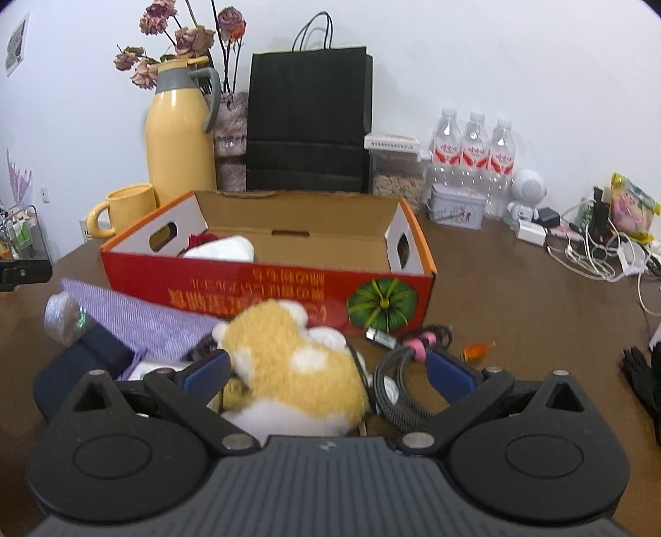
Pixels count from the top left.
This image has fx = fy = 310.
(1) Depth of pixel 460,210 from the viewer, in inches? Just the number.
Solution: 21.0
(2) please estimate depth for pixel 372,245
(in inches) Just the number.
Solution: 17.4
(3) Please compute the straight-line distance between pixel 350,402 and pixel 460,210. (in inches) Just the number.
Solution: 19.0
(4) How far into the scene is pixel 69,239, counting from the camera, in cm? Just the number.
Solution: 108.9
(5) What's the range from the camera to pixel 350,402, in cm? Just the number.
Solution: 15.6
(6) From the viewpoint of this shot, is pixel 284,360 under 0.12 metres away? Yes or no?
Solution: no
